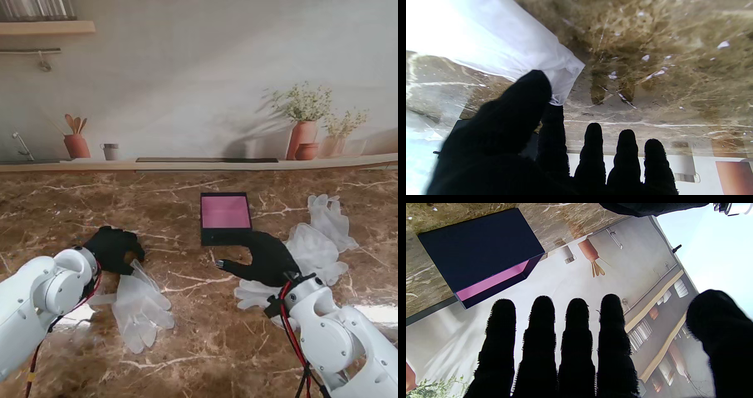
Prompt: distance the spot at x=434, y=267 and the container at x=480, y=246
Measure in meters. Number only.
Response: 0.119

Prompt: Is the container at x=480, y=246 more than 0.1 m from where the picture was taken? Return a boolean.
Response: True

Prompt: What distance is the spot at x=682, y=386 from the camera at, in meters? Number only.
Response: 0.875

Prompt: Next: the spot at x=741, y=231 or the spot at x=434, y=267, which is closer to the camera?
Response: spot at x=434, y=267

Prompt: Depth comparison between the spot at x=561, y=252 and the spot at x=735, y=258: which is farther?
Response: spot at x=735, y=258

